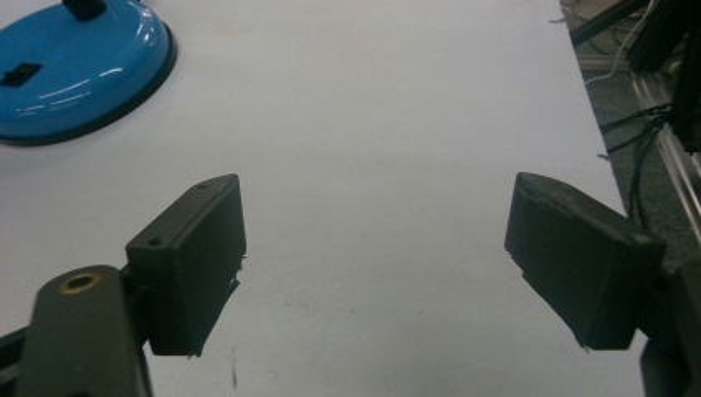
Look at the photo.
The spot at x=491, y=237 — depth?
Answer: 6.4 in
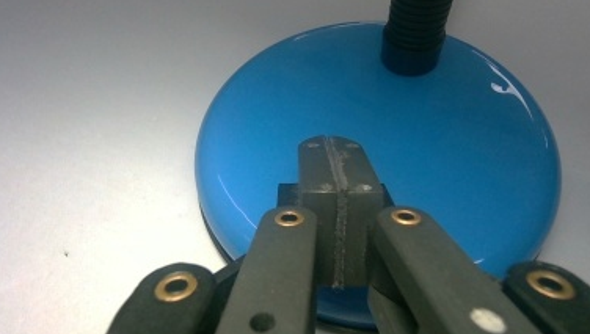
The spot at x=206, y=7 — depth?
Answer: 8.9 in
